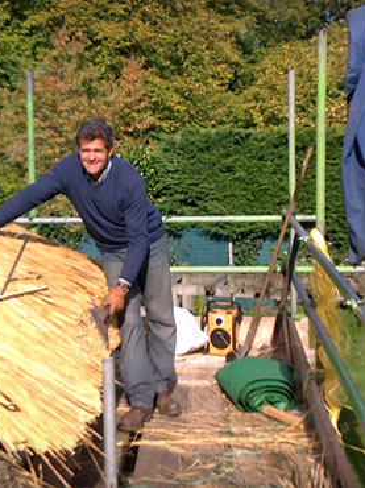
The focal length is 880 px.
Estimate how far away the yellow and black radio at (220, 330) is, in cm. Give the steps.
Edges: (224, 299), (218, 355)
Actual size parallel to the image plane ~ 36.4 cm
Size in pixels = sqrt((224 - 218)**2 + (355 - 299)**2) = 56 px
Distance = focal length * actual size / size in pixels = 880 * 36.4 / 56 = 572.0 cm
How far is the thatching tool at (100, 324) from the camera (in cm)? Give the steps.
Edges: (94, 306), (109, 348)
Actual size parallel to the image plane ~ 18.5 cm
Size in pixels = sqrt((109 - 94)**2 + (348 - 306)**2) = 45 px
Distance = focal length * actual size / size in pixels = 880 * 18.5 / 45 = 361.8 cm
